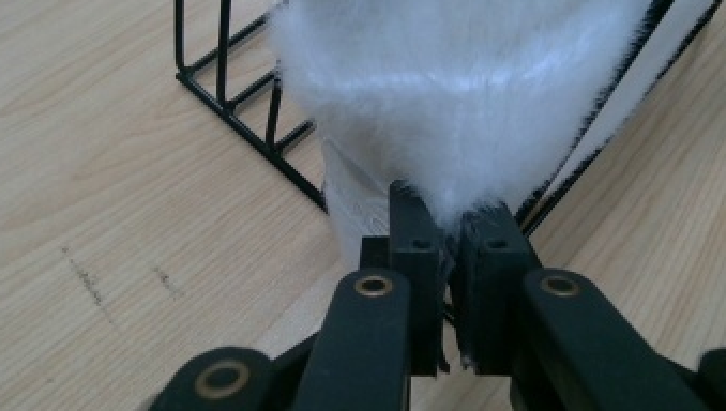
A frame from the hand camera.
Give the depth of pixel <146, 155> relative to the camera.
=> Approx. 196 millimetres.
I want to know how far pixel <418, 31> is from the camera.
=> Approx. 91 millimetres.
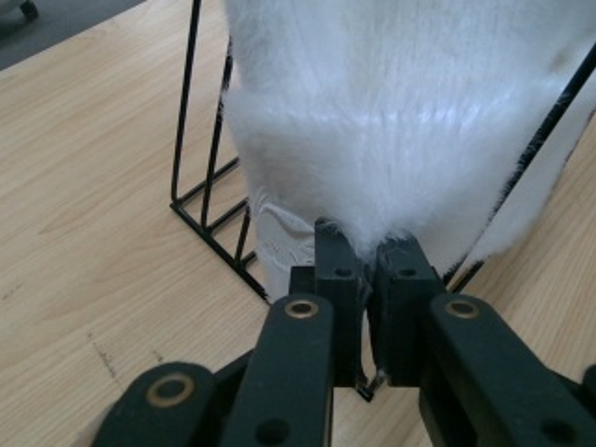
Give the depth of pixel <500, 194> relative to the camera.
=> Approx. 102 millimetres.
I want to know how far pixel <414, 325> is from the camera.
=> Approx. 78 millimetres.
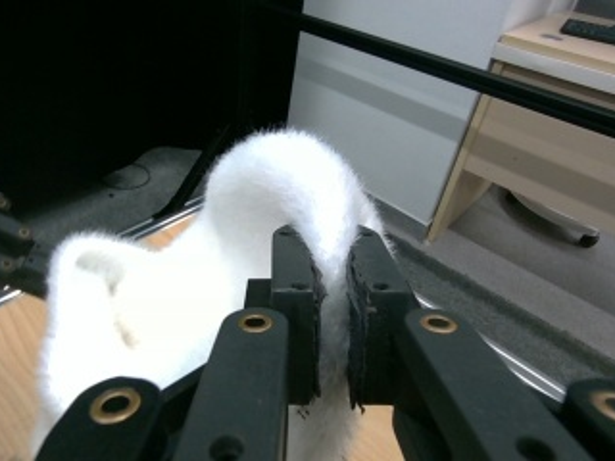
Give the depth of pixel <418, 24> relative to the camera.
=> Approx. 1231 millimetres.
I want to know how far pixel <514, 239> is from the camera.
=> Approx. 1672 millimetres.
